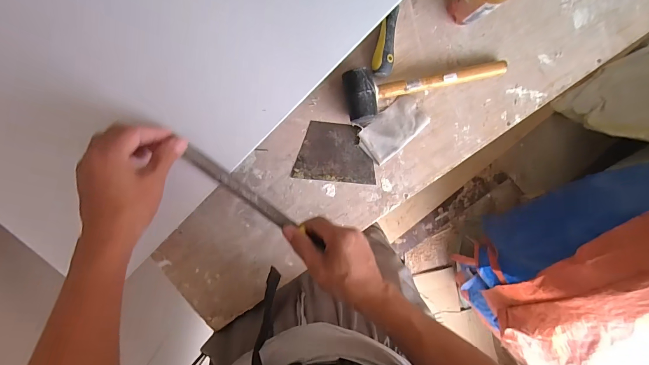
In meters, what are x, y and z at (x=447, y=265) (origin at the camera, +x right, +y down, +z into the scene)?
(0.539, 0.367, 1.427)

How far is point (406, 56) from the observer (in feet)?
1.773

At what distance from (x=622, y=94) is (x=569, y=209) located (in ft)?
1.771

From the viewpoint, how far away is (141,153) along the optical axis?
15.71 inches

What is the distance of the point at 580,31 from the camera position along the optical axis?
21.80 inches

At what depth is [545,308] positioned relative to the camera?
93.5 centimetres

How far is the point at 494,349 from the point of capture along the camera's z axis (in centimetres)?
142.7

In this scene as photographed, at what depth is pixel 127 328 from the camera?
24.41 inches

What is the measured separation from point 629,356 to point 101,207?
124.2cm

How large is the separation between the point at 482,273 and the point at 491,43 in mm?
808

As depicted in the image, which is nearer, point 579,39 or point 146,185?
point 146,185

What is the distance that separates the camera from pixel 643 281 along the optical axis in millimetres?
777

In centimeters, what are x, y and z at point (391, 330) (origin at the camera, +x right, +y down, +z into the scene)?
(8.0, 17.5, 38.4)

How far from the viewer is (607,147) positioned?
130.4 cm

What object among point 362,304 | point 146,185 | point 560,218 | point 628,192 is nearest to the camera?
point 146,185

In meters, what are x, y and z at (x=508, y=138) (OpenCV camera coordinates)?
(0.769, -0.185, 1.353)

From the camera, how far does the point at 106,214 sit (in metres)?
0.323

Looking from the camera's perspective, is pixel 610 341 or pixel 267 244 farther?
pixel 610 341

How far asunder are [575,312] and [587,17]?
0.750m

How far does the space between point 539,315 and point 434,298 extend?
51.6 cm

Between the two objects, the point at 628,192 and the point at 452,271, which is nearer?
the point at 628,192

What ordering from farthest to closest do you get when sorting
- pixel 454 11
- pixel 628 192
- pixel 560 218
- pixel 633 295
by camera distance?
pixel 560 218 → pixel 628 192 → pixel 633 295 → pixel 454 11

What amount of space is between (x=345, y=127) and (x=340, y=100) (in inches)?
1.78
